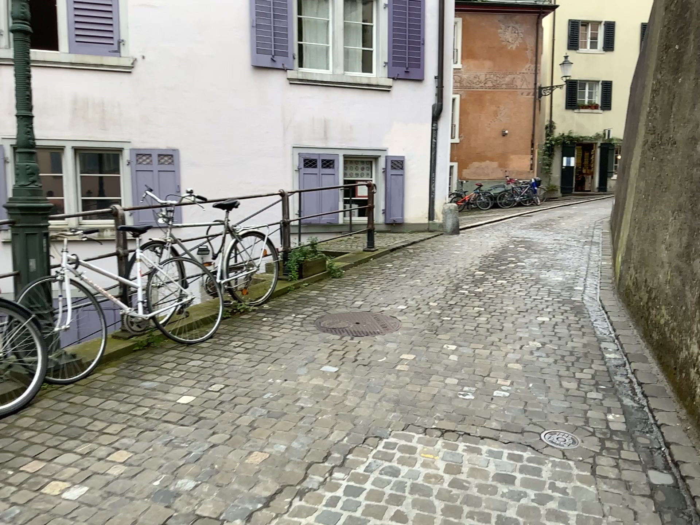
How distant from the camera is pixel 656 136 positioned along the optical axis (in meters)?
4.09

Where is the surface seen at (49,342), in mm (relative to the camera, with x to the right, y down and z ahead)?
(-1751, 469, 3453)

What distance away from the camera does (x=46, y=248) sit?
3525mm

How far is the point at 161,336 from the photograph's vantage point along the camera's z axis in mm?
4328

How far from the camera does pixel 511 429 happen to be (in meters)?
2.94

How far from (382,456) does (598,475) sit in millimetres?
942

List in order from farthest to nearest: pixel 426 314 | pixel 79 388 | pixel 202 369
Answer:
pixel 426 314 → pixel 202 369 → pixel 79 388

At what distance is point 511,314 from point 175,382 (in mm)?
2844

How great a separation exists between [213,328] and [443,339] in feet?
5.79

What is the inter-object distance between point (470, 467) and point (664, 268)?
202 centimetres

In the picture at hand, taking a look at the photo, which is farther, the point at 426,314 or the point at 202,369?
the point at 426,314

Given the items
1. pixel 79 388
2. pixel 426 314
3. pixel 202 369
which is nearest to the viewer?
pixel 79 388

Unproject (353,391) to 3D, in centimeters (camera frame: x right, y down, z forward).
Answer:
(5, 75, 340)

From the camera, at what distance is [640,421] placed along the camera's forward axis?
3006mm

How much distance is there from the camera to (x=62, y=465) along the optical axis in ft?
8.47

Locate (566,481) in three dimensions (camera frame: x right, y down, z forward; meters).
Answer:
(0.95, 0.94, 2.49)

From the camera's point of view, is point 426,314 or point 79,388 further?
point 426,314

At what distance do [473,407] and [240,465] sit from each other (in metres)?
1.32

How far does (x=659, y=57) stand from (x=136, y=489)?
416cm

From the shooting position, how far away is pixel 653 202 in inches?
161

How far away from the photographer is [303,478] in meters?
2.50

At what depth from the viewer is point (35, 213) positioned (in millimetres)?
3473
